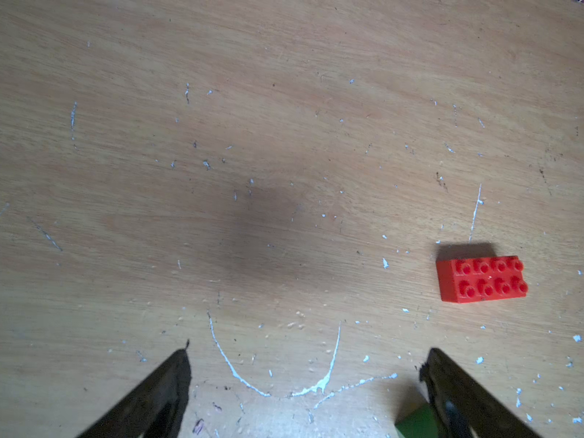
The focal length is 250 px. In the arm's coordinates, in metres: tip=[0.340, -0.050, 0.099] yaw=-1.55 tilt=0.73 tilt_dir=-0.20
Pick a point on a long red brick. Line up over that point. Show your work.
Long red brick: pixel (482, 278)
Spot straight below the gripper: (278, 324)
Offset right in the picture: about 0.162 m
Offset up in the picture: about 0.032 m
Picture right, in the arm's axes = (cos(yaw), sin(yaw)) = (cos(-1.55), sin(-1.55)) = (0.021, -1.000)
Picture up, in the arm's axes = (-sin(yaw), cos(yaw)) = (1.000, 0.021)
Move = offset right * picture right + offset up * picture up = 0.162 * (0.021, -1.000) + 0.032 * (1.000, 0.021) = (0.035, -0.161) m
New position = tip + move = (0.340, -0.050) + (0.035, -0.161) = (0.375, -0.211) m
Length of the move = sqrt(0.035^2 + (-0.161)^2) = 0.165 m
Lined up before moving (within 0.02 m)? 0.165 >= 0.02, so no
